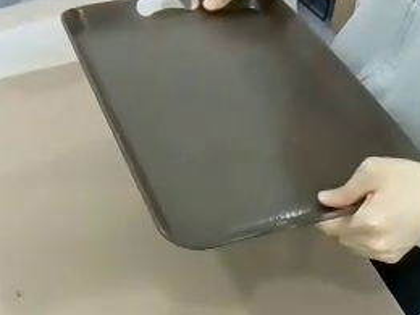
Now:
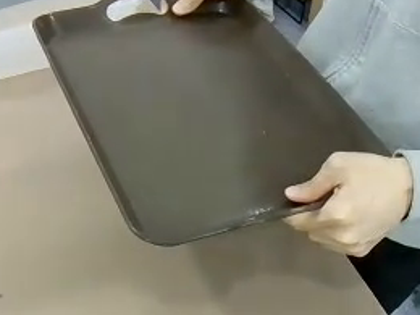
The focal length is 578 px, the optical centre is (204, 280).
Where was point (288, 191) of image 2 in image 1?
[320, 195]
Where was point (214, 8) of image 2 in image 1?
[245, 5]
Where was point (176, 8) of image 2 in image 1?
[207, 4]
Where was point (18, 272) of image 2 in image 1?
[38, 270]
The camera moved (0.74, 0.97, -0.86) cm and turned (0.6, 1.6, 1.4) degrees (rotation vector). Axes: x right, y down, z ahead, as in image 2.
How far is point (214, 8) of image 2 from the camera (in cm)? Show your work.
Match in image 1: (245, 5)
Lens distortion: too large to triangulate
Depth by eye ≈ 71.3 cm
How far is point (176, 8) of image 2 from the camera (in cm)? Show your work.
Match in image 1: (207, 4)
Lens distortion: too large to triangulate
Depth by eye ≈ 69.0 cm
